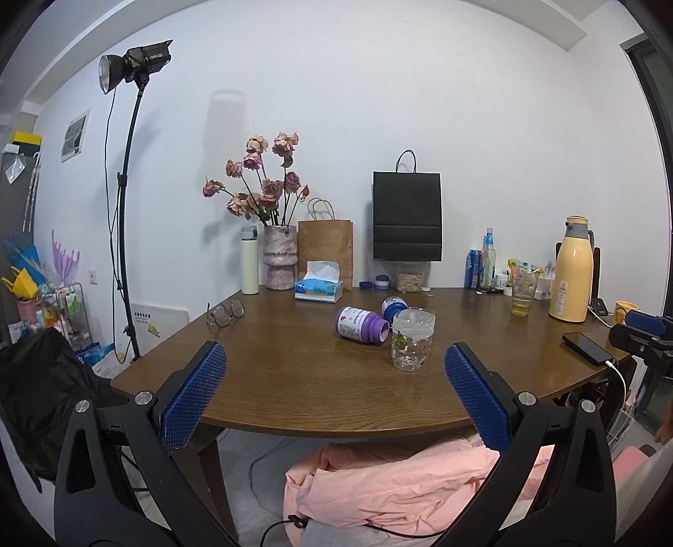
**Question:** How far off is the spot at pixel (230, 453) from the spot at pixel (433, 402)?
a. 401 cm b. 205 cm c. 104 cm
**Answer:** c.

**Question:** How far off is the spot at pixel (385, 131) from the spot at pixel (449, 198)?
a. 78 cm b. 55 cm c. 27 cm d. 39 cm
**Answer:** d.

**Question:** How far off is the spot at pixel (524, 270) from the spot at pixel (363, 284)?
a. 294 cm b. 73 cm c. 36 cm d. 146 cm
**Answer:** b.

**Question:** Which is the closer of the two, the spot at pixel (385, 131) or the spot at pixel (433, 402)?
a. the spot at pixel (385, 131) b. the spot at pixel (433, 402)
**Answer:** b.

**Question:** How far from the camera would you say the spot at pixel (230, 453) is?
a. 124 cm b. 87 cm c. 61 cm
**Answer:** b.

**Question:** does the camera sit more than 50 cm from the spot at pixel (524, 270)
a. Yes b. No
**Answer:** a.

